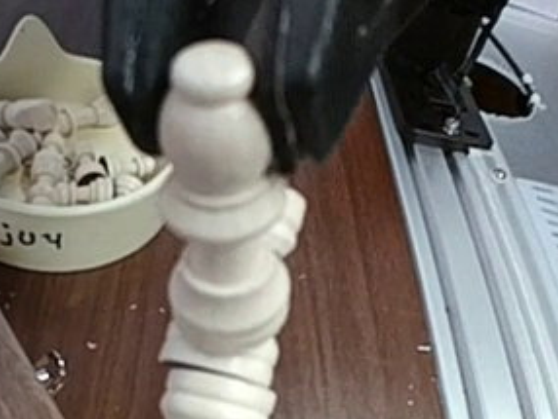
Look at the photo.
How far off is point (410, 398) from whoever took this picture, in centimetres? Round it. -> Looks like 28 centimetres.
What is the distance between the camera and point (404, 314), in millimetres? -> It's 316 millimetres away.
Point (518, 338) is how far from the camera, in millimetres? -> Looks like 322 millimetres.
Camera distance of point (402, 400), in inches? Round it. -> I'd estimate 11 inches.
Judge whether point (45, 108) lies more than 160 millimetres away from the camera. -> yes
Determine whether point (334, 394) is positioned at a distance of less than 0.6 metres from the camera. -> yes
